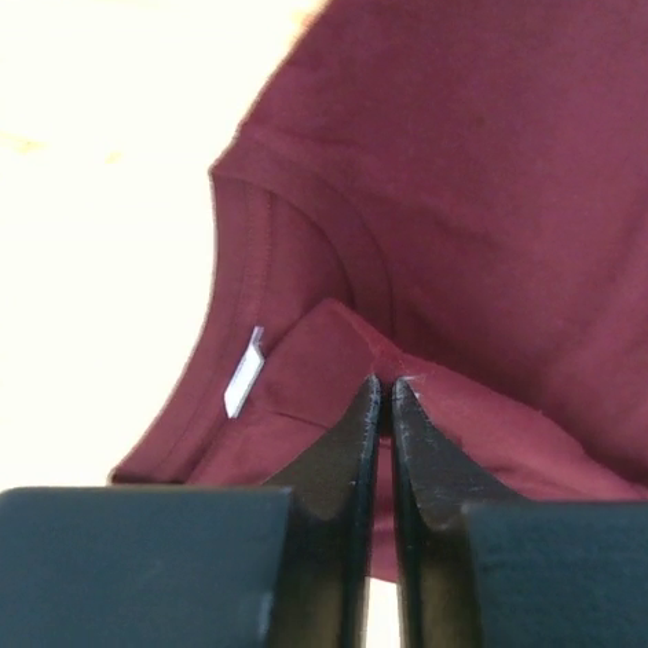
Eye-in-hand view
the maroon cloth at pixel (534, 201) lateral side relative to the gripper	right
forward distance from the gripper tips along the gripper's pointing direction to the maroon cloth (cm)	13.2
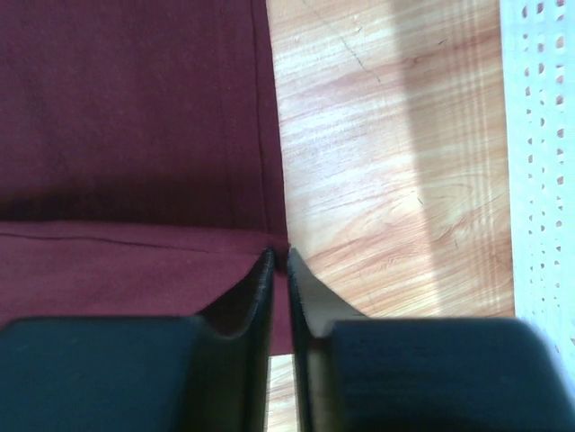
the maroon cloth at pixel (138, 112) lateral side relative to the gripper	left
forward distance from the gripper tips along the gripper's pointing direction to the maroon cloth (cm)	7.2
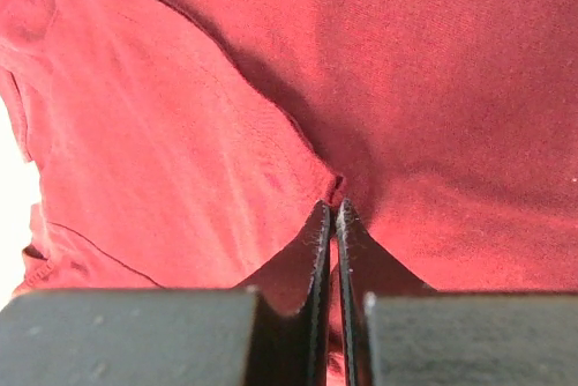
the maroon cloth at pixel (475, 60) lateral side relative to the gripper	right
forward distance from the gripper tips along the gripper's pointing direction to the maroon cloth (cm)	2.4
